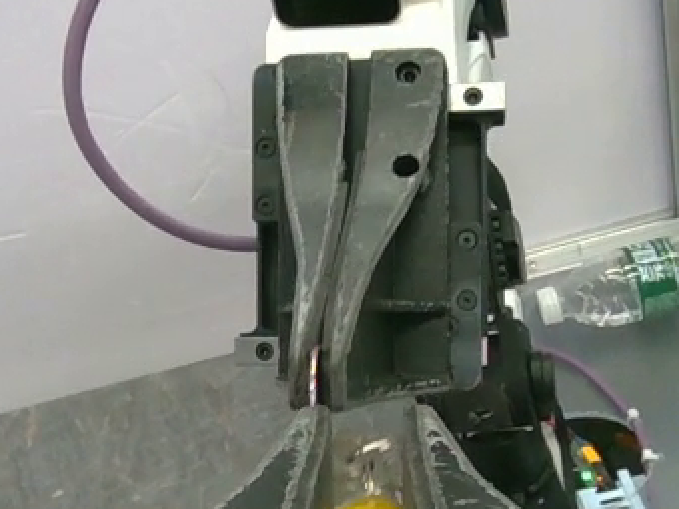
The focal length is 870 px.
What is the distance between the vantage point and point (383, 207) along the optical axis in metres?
0.23

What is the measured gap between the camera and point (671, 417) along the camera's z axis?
0.63 m

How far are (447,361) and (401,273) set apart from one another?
0.03 metres

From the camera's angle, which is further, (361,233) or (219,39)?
(219,39)

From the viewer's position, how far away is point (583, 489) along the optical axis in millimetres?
596

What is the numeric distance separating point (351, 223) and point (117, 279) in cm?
68.7

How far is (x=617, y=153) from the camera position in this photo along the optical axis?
0.83 meters

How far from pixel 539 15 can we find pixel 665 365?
32.4 cm

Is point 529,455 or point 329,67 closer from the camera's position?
point 329,67

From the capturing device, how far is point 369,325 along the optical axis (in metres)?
0.22

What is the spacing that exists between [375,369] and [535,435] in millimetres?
385

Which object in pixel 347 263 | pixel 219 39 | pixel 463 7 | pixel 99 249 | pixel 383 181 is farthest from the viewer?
pixel 99 249

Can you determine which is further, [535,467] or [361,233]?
[535,467]

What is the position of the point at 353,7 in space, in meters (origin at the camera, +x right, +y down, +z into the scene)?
(0.005, -0.078, 0.280)

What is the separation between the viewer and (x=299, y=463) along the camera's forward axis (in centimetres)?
11.1

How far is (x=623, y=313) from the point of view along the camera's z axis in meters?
0.71

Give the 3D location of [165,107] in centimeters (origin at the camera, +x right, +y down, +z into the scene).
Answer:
(-15.5, -13.0, 79.2)

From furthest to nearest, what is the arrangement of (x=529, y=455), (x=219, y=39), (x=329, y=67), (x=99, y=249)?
(x=99, y=249), (x=219, y=39), (x=529, y=455), (x=329, y=67)

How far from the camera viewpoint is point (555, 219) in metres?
0.87

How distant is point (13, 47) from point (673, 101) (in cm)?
59.1

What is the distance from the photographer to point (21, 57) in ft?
2.51

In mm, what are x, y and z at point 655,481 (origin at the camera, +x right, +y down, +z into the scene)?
(220, 158, 582)

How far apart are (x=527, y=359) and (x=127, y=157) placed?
1.471ft
